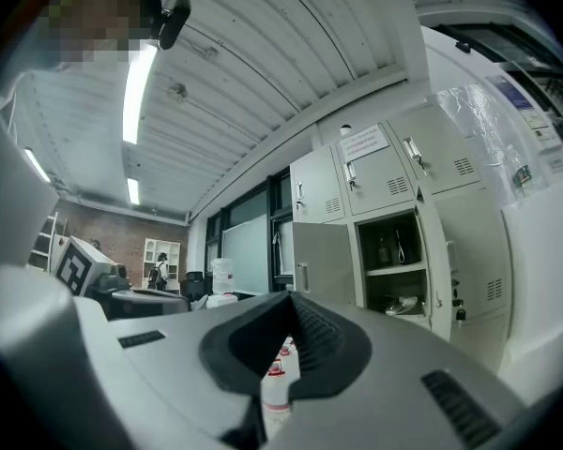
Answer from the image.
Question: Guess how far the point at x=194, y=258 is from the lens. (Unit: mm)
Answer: About 3543 millimeters from the camera.

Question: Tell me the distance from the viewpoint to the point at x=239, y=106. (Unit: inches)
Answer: It's about 53.6 inches away.

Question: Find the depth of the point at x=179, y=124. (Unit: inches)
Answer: Roughly 56.3 inches from the viewpoint.

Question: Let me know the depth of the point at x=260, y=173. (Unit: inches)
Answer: Its depth is about 89.4 inches.

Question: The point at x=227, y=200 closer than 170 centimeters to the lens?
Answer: no

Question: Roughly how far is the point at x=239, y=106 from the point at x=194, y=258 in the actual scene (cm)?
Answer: Best guess: 369.0 centimeters.

